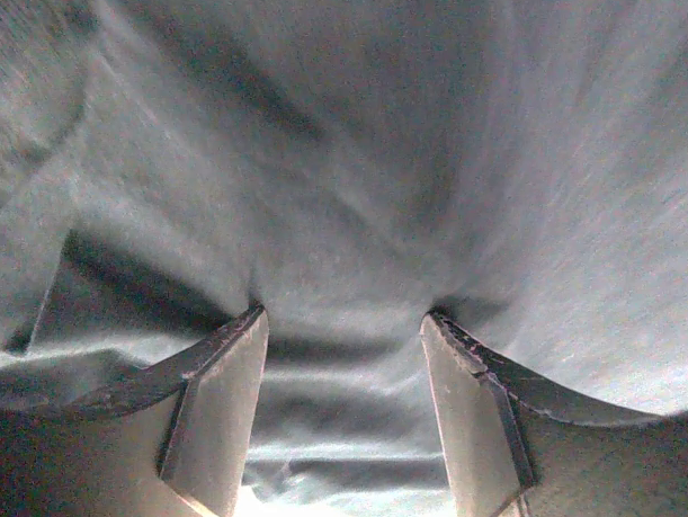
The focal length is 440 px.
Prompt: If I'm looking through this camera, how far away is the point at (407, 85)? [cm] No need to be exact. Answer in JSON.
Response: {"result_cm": 10}

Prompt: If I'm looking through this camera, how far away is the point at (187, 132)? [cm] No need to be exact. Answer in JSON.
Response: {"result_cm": 11}

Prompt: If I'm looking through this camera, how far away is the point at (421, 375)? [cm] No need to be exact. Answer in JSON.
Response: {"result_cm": 18}

